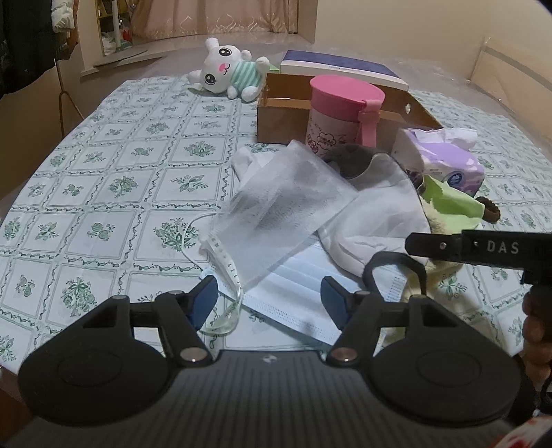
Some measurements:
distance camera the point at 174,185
The camera is separated from the point at 174,185 by 33.2cm.
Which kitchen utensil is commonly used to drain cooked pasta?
A colander
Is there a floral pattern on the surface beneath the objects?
Yes, the surface is decorated with a floral pattern.
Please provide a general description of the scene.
A table with a patterned white covering holds a loose pile of pale sheets or packaging, a brown box, a pink container and a plush toy. Black gripper parts occupy the foreground, and a dumbbell is visible at the right. Wooden furniture and a wooden floor can be seen in the background.
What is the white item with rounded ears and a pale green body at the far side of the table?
A plush toy
